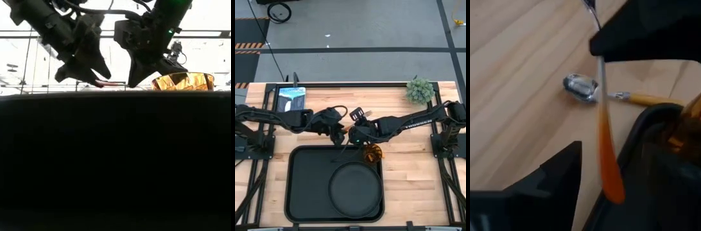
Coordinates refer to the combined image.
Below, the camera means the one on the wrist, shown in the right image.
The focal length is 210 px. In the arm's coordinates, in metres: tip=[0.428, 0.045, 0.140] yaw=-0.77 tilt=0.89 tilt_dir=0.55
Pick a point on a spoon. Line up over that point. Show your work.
Spoon: pixel (582, 86)
Where the gripper would land: (568, 194)
Error right in the picture ≈ 0.003 m
Error up in the picture ≈ 0.126 m
Picture right, in the arm's axes = (cos(yaw), sin(yaw)) = (cos(-0.77), sin(-0.77)) = (0.718, -0.696)
Picture up, in the arm's axes = (-sin(yaw), cos(yaw)) = (0.696, 0.718)
Move = error right × picture right + error up × picture up = 0.003 × (0.718, -0.696) + 0.126 × (0.696, 0.718) = (0.090, 0.088) m
New position = tip + move = (0.428, 0.045) + (0.090, 0.088) = (0.518, 0.133) m
Length of the move = √(0.090² + 0.088²) = 0.126 m
Lined up to begin with (within 0.02 m)? 0.126 ≥ 0.02, so no
